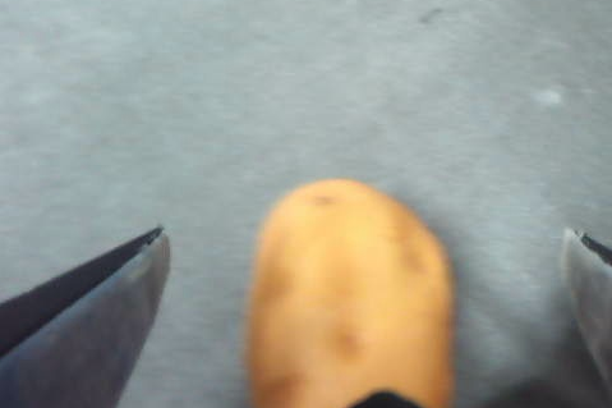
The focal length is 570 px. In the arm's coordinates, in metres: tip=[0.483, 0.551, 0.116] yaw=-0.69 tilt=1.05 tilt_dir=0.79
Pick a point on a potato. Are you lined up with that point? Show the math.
Potato: at (348, 307)
Spot straight below the gripper: (357, 293)
Gap right in the picture ≈ -0.002 m
Gap up in the picture ≈ -0.003 m
Picture right, in the arm's axes = (cos(yaw), sin(yaw)) = (cos(-0.69), sin(-0.69)) = (0.771, -0.637)
Picture up, in the arm's axes = (-sin(yaw), cos(yaw)) = (0.637, 0.771)
Move = gap right × picture right + gap up × picture up = -0.002 × (0.771, -0.637) + (-0.003) × (0.637, 0.771) = (-0.003, -0.001) m
New position = tip + move = (0.483, 0.551) + (-0.003, -0.001) = (0.480, 0.550) m
Distance to move = √((-0.003)² + (-0.001)²) = 0.003 m
Lined up (within 0.02 m)? 0.003 < 0.02, so yes
